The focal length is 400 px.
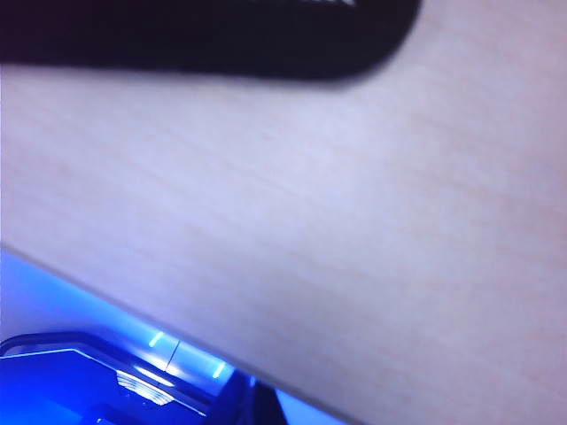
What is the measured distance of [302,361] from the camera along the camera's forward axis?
0.202ft

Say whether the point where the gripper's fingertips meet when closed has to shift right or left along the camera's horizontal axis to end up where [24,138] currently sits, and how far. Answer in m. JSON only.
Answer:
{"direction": "left", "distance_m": 0.032}

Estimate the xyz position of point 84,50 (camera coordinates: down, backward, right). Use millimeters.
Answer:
(-25, -62, -31)

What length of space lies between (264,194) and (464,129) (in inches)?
1.30

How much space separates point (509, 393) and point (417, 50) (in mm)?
55

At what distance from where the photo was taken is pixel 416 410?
0.061 meters

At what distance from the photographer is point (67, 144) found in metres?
0.063

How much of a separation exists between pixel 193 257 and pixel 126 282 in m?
0.011

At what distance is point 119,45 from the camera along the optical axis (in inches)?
2.44

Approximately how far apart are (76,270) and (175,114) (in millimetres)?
28

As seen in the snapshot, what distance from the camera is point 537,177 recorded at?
63mm

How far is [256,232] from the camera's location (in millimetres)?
62

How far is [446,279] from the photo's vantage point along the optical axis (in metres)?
0.062

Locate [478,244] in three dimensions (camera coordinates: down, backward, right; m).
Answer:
(0.005, -0.063, 0.029)

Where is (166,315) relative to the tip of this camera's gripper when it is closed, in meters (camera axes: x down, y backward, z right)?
(-0.021, 0.034, -0.010)

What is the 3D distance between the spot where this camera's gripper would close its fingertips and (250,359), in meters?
0.037

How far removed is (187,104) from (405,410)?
58 millimetres

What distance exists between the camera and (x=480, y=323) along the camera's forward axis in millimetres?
62

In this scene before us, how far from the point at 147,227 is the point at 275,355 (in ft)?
0.091

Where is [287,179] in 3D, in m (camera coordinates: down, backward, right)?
(-0.005, -0.063, 0.000)

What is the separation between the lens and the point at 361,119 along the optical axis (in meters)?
0.064
